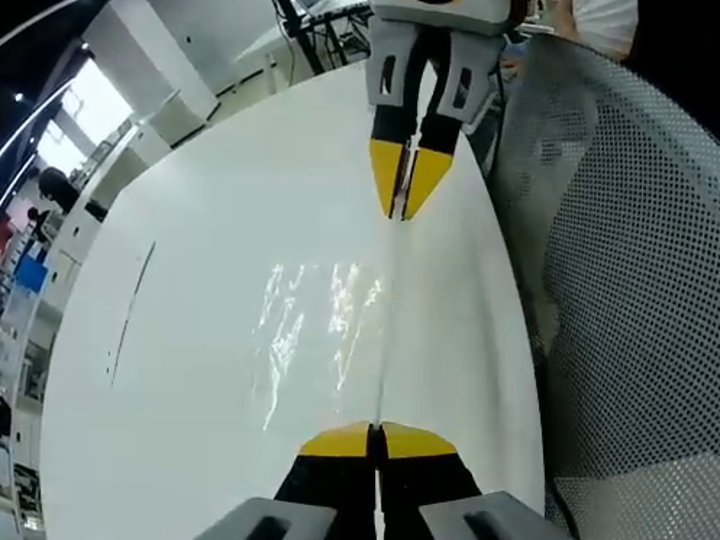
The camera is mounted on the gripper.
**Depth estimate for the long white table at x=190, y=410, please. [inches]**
11.1 in

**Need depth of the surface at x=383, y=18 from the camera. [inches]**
5.4 in

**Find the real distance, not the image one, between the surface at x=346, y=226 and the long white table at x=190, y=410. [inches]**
10.9 in

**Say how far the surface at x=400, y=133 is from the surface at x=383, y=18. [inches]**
3.1 in

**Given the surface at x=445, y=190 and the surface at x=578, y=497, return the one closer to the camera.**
The surface at x=578, y=497

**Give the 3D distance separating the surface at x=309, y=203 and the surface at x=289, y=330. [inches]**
6.7 in

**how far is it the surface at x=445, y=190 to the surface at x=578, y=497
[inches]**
12.3 in

